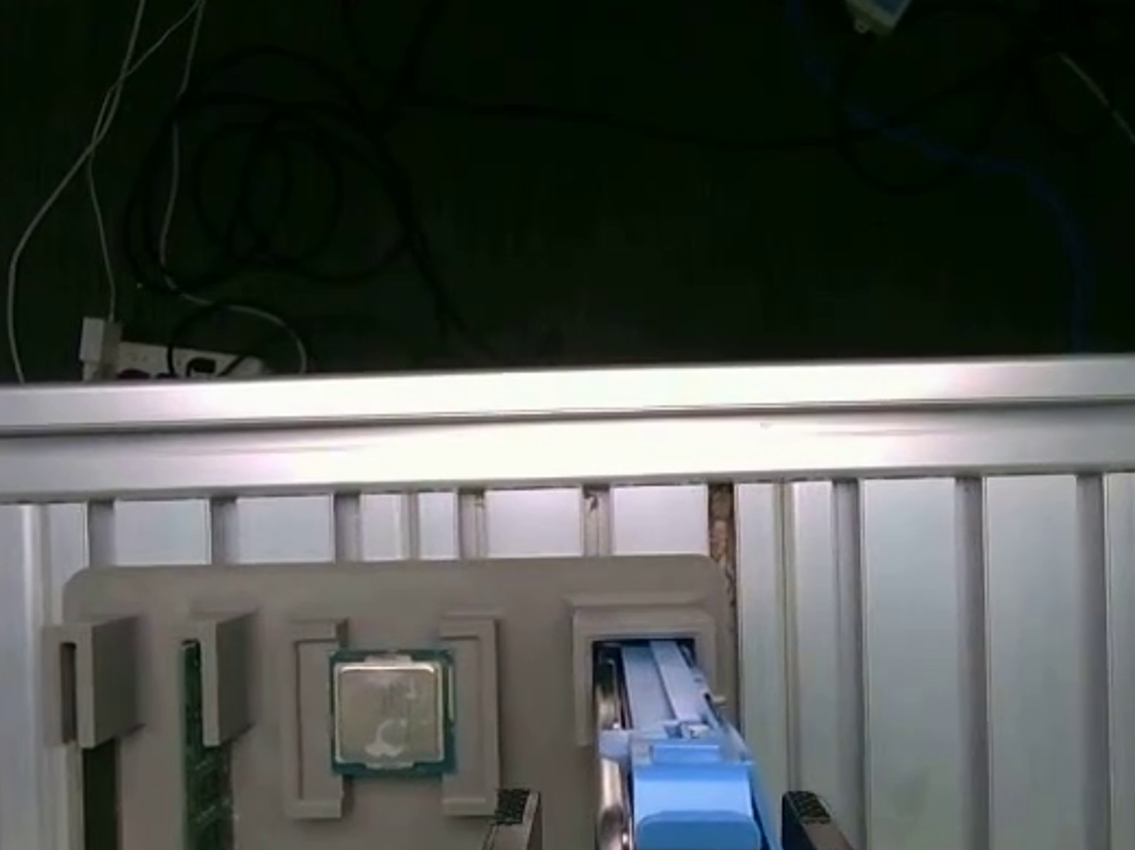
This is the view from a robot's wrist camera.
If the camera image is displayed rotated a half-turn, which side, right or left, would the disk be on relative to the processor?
left
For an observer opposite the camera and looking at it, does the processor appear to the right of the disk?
yes
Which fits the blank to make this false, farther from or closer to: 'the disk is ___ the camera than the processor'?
farther from
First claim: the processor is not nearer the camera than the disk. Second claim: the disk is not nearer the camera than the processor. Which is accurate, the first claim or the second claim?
the first claim
